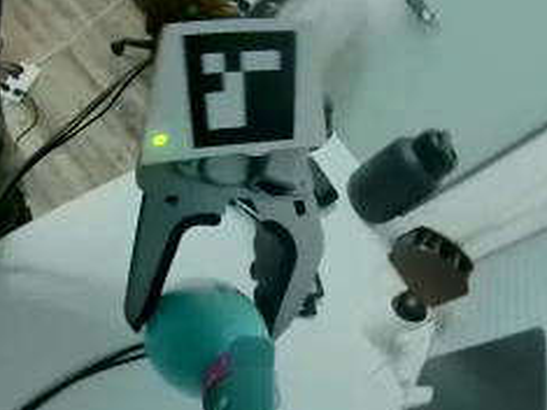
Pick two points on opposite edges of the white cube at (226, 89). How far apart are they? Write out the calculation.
True size ≈ 6.6 cm
Opposite edges: (221, 18), (232, 155)
Size in the image = √((232 - 221)² + (155 - 18)²) = 137 px
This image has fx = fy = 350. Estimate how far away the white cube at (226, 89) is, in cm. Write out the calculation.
Distance = focal length · true size / size in the image = 350 · 6.6 / 137 = 16.9 cm
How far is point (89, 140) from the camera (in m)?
1.596
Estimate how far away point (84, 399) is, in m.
0.336
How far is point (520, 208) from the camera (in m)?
1.355
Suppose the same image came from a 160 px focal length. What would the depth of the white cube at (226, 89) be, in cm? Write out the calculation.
Distance = focal length · true size / size in the image = 160 · 6.6 / 137 = 7.7 cm
